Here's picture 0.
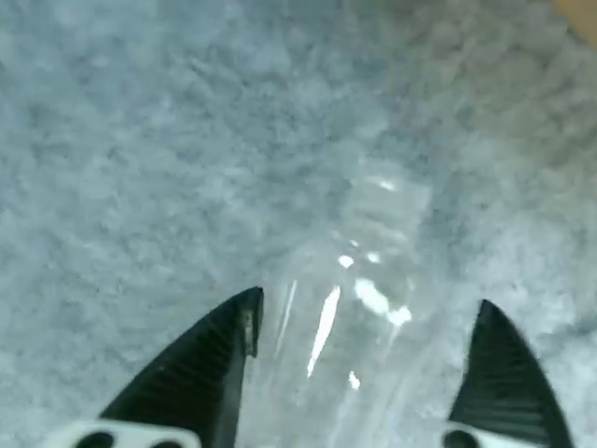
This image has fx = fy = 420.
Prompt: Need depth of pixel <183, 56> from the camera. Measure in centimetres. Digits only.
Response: 10.1

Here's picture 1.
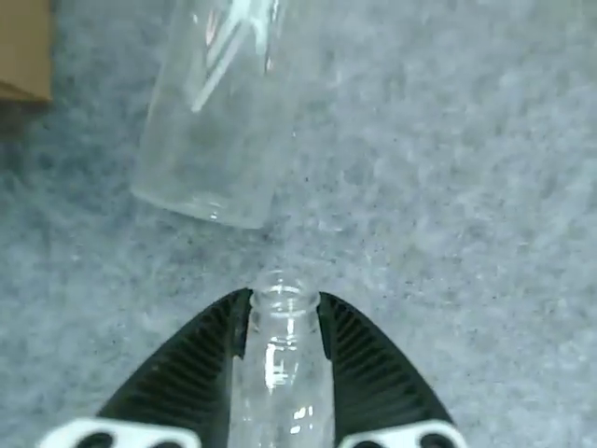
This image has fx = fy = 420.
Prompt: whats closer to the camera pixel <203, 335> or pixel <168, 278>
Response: pixel <203, 335>

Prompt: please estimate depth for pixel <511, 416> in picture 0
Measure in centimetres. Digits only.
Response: 8.0

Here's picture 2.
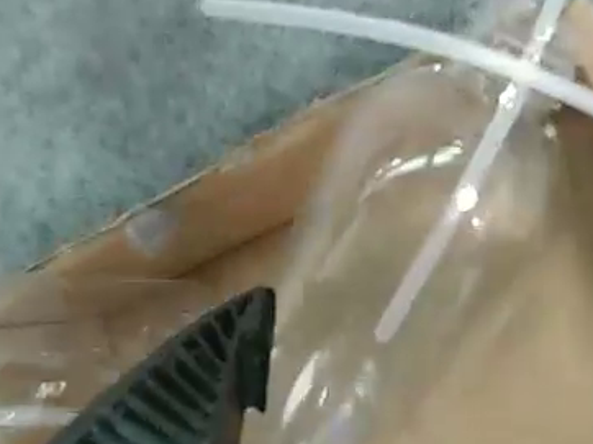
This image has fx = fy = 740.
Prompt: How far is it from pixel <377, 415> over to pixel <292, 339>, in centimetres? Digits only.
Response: 2.5

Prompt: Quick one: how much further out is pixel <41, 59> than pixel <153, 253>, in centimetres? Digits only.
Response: 5.0

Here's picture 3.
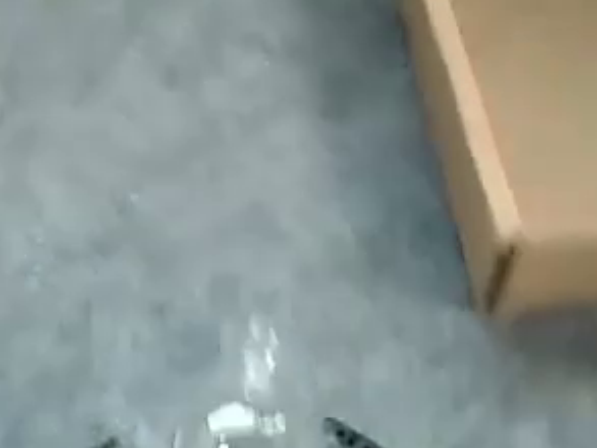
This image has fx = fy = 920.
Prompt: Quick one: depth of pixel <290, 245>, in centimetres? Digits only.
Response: 24.2

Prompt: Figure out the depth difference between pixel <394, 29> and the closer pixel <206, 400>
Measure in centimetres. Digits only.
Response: 4.9

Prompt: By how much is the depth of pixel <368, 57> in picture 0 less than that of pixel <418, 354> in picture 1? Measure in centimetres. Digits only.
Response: 6.6

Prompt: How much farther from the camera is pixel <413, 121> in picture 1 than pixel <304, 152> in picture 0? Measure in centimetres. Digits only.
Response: 4.6

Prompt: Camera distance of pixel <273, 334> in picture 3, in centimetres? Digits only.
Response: 23.0

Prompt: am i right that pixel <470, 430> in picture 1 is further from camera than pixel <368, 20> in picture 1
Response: yes

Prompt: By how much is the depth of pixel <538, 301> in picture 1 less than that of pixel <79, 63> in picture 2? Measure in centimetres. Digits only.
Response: 4.5

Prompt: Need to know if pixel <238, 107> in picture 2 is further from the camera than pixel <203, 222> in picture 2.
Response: yes

